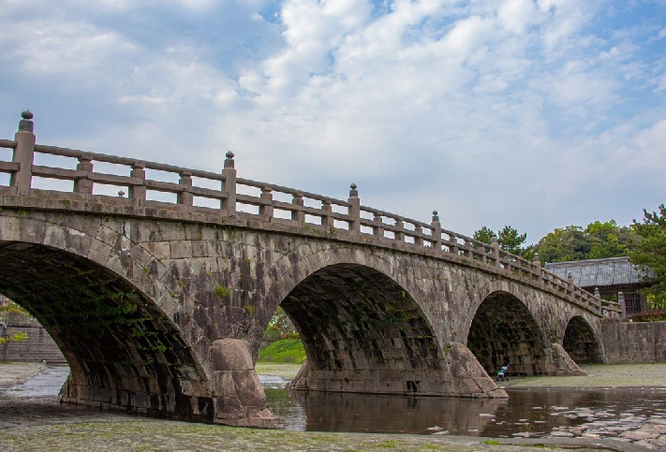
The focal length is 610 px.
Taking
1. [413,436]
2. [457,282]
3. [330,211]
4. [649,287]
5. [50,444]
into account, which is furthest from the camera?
[649,287]

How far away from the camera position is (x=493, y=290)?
2590 cm

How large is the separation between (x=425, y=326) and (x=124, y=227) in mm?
12203

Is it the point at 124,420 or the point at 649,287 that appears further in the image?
the point at 649,287

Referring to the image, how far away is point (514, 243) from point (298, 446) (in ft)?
141

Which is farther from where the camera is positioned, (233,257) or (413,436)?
(233,257)

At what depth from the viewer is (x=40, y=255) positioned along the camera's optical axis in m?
12.3

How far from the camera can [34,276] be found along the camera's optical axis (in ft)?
45.3

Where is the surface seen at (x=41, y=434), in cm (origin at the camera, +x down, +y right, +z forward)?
(345, -480, 1003)

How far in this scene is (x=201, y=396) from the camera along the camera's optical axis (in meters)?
13.5

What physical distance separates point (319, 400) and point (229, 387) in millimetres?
8683

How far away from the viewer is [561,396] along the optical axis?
70.2ft

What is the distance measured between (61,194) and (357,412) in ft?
33.3

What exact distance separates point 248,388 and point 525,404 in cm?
991

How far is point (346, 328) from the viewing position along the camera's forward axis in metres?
23.0

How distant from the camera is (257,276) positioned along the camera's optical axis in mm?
15155

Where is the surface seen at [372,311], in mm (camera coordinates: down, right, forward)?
(3075, 1418, 21854)

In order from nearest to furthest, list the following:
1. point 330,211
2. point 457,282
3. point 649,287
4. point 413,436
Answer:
point 413,436, point 330,211, point 457,282, point 649,287

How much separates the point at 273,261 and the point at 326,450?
24.7 ft

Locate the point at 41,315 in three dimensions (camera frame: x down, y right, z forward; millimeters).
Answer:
(2443, -7906, 16532)

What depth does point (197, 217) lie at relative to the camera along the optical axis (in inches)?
551

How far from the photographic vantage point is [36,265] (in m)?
13.0

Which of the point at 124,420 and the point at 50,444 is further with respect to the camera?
the point at 124,420
